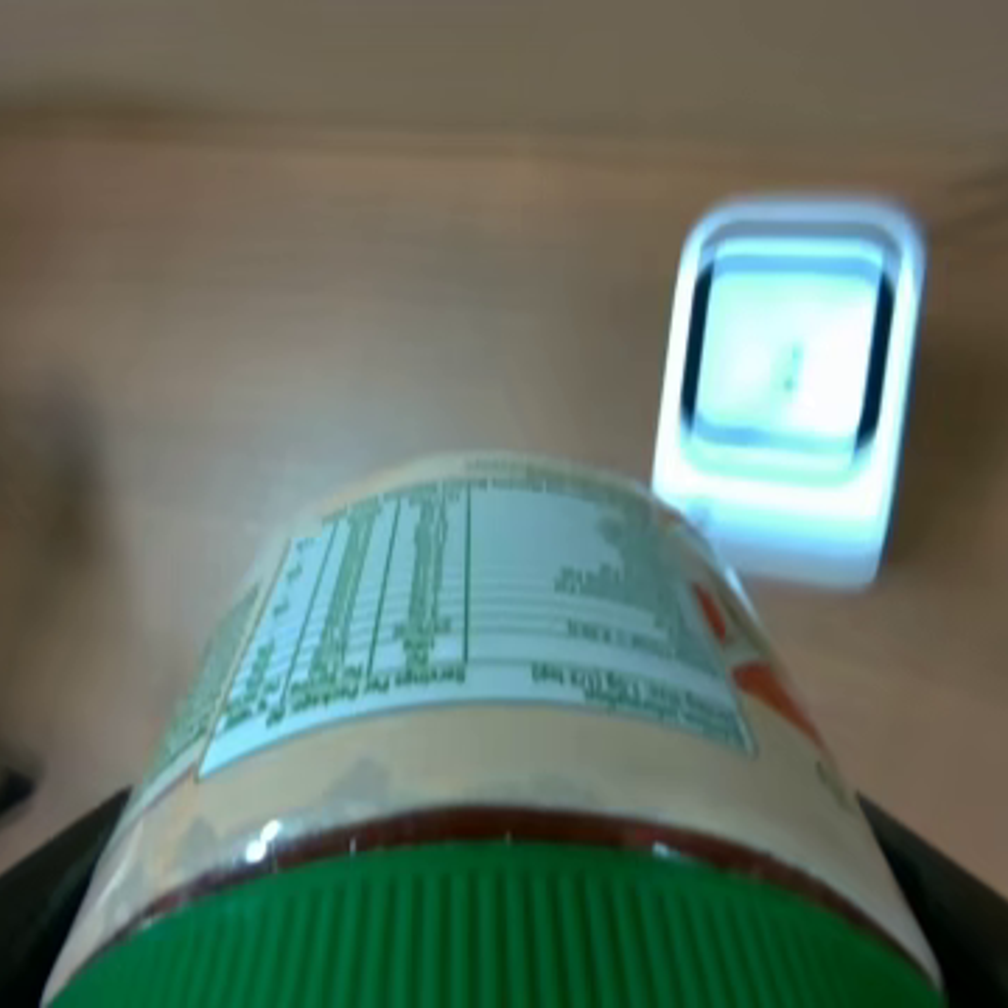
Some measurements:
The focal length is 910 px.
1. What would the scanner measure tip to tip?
~149 mm
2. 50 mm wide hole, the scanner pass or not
Nope
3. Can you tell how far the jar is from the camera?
~59 mm
